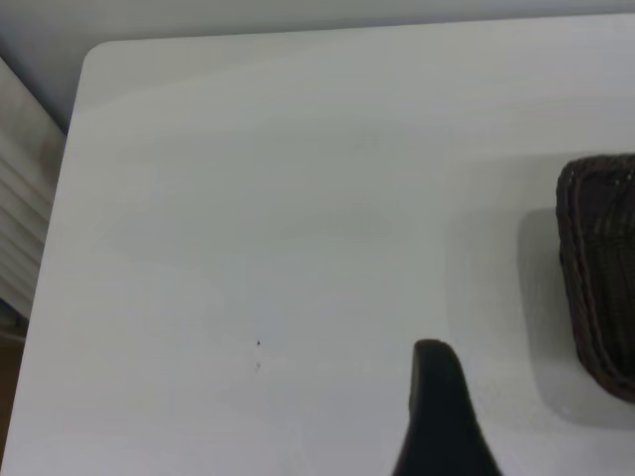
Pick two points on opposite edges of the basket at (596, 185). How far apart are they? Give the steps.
Actual size ≈ 16.9 cm
Opposite edges: (595, 157), (595, 379)
Size in the image = 379 - 157 = 222 px
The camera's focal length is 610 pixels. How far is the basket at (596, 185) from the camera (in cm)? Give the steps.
Depth = focal length * actual size / size in the image = 610 * 16.9 / 222 = 46.4 cm
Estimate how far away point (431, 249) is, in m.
0.55
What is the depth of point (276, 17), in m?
0.67
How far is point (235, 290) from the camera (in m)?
0.54
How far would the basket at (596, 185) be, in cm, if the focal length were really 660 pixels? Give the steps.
Depth = focal length * actual size / size in the image = 660 * 16.9 / 222 = 50.2 cm
